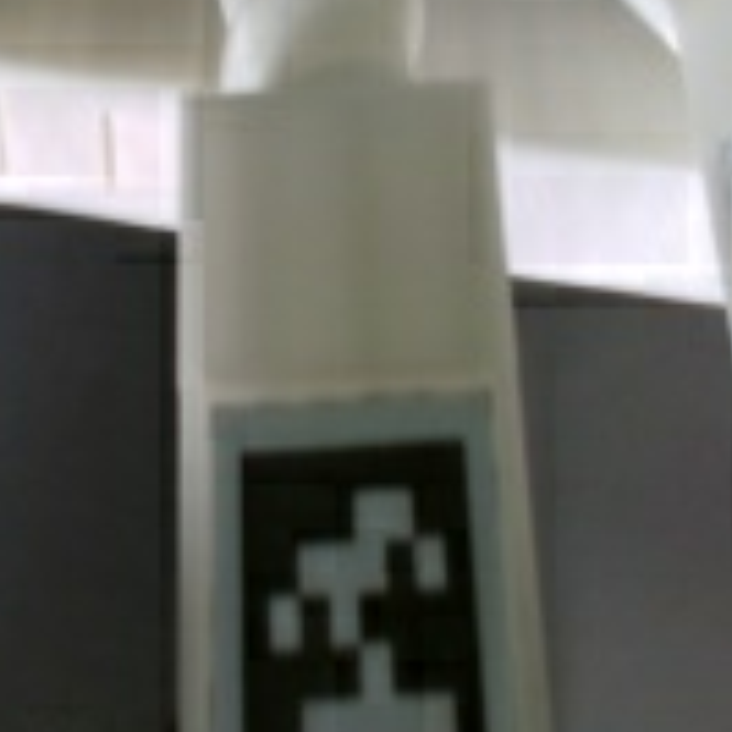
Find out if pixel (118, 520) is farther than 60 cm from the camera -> Nope
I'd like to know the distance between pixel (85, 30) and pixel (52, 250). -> Approximately 6.7 cm
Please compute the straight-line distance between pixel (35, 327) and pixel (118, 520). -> Approximately 5.6 cm
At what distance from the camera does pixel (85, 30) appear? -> Approximately 15.3 cm
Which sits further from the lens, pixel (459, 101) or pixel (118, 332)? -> Pixel (118, 332)
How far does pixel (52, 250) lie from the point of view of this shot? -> Approximately 21.2 cm
